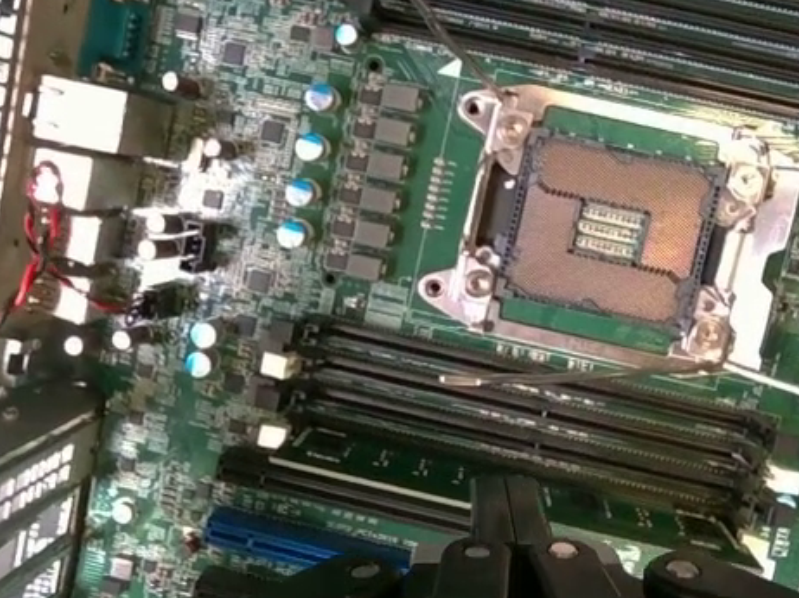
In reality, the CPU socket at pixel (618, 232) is 8.6 cm wide.
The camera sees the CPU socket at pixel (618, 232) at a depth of 20.5 cm.
